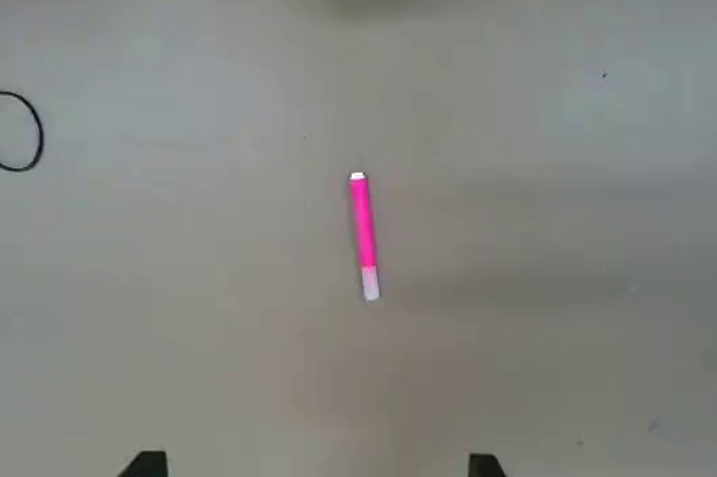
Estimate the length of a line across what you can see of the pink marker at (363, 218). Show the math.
Real span ~ 13.4 cm
Opposite edges: (358, 172), (372, 299)
Span in pixels = sqrt((372 - 358)**2 + (299 - 172)**2) = 128 px
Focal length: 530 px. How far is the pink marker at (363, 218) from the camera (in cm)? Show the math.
Depth = focal length * real span / span in pixels = 530 * 13.4 / 128 = 55.5 cm
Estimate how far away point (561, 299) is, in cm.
56.7
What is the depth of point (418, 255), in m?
0.553
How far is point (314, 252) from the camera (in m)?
0.553
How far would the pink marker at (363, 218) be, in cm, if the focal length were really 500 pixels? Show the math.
Depth = focal length * real span / span in pixels = 500 * 13.4 / 128 = 52.3 cm
